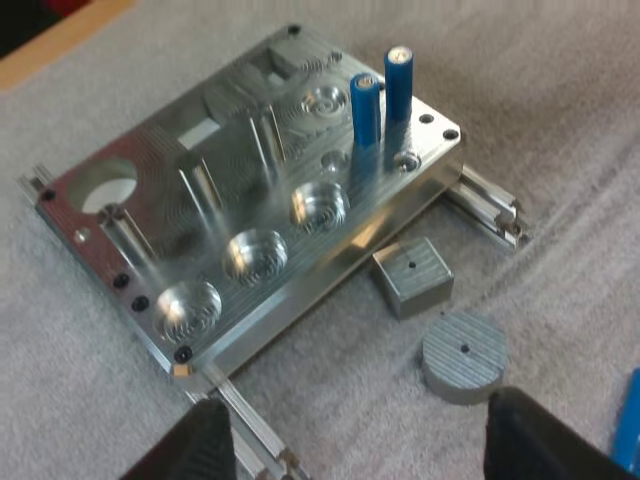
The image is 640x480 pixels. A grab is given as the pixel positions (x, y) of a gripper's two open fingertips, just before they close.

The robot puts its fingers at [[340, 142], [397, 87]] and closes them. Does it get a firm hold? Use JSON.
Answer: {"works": false, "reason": "blocked"}

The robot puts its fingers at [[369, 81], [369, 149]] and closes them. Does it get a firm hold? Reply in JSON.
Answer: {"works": false, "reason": "blocked"}

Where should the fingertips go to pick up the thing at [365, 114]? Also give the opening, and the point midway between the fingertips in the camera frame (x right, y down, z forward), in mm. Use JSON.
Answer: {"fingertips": [[341, 100], [397, 130]], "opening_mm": 47, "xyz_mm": [24, -90, 404]}

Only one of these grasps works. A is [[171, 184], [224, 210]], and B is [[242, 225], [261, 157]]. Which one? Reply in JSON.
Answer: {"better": "A", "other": "misses"}

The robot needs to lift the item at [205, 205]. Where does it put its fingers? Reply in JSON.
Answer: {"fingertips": [[175, 203], [230, 179]]}

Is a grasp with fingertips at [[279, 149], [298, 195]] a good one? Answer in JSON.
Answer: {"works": false, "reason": "finger_hits_object"}

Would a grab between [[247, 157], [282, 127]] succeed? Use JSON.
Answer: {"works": true}

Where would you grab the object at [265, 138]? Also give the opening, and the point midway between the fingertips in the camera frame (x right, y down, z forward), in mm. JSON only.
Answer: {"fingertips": [[246, 151], [293, 140]], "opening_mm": 32, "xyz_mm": [-42, -70, 404]}

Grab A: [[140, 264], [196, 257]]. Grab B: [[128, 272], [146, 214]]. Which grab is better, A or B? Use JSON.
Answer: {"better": "B", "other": "finger_hits_object"}

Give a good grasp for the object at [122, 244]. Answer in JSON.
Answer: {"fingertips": [[103, 260], [159, 225]]}

